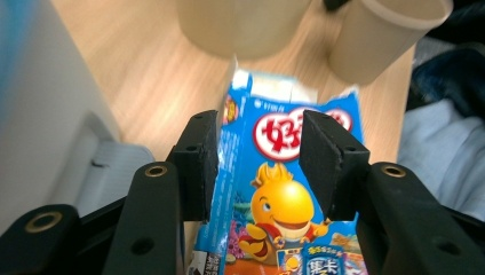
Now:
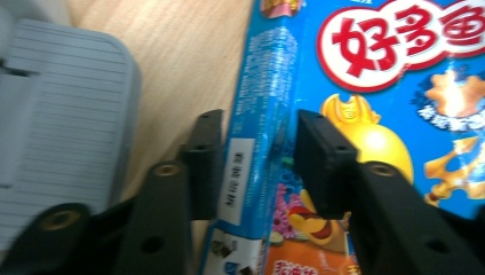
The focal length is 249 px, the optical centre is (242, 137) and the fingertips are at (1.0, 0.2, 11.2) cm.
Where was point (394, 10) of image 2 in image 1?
[296, 114]
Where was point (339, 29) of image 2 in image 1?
[266, 124]
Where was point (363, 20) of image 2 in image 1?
[280, 119]
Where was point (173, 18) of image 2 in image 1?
[173, 132]
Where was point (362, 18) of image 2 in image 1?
[279, 118]
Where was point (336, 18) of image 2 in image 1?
[264, 119]
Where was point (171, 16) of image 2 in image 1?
[172, 131]
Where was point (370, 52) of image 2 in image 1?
[284, 137]
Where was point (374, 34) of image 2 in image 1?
[287, 127]
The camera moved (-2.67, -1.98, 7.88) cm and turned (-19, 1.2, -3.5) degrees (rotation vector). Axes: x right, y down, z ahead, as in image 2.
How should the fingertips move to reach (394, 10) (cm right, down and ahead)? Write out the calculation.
Same point in image 1: (296, 114)
Lens distortion: small
Without the rotation = (296, 114) rotated by (19, -1.2, 3.5) degrees = (299, 29)
Shift in x = 299 − 394 = -95 px
Pixels from centre = 299 − 242 = 57 px
Depth = (focal length × move right − pixels from centre × move ahead) / shift = (249 × (-2.67) − 57 × 7.88) / (-95) = (-664.83 − 449.16) / (-95) = -1113.99 / (-95) = 11.7 cm
Right of the camera = (x − centre x) × depth / focal length = (394 − 242) × 11.7 / 249 = 7.1 cm
Down from the camera = (y − centre y) × depth / focal length = (10 − 137) × 11.7 / 249 = -6.0 cm
From the fingertips = (right, down, depth) − fingertips = (7.1, -6.0, 11.7) − (1.0, 0.2, 11.2) = (6.1, -6.2, 0.5) cm
Is that point where the fingertips would close? no
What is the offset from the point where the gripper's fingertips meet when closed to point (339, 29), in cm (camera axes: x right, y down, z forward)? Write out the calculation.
Same point in image 1: (266, 124)
Lens distortion: small
Without the rotation = (266, 124) rotated by (19, -1.2, 3.5) degrees = (266, 38)
Shift in x = 266 − 339 = -73 px
Pixels from centre = 266 − 242 = 24 px
Depth = (focal length × move right − pixels from centre × move ahead) / shift = (249 × (-2.67) − 24 × 7.88) / (-73) = (-664.83 − 189.12) / (-73) = -853.95 / (-73) = 11.7 cm
Right of the camera = (x − centre x) × depth / focal length = (339 − 242) × 11.7 / 249 = 4.6 cm
Down from the camera = (y − centre y) × depth / focal length = (29 − 137) × 11.7 / 249 = -5.1 cm
From the fingertips = (right, down, depth) − fingertips = (4.6, -5.1, 11.7) − (1.0, 0.2, 11.2) = (3.6, -5.3, 0.5) cm
Is that point where the fingertips would close? no
